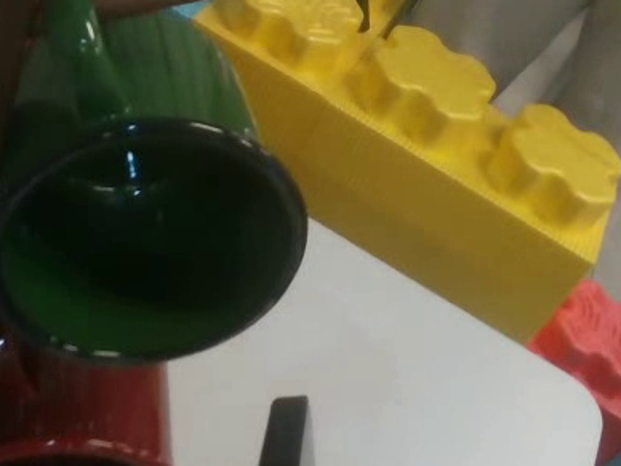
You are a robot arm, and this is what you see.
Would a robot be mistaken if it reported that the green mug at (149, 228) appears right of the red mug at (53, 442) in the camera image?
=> no
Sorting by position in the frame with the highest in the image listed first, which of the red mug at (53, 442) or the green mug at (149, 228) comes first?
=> the green mug
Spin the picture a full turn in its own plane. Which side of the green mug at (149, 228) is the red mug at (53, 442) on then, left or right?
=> left
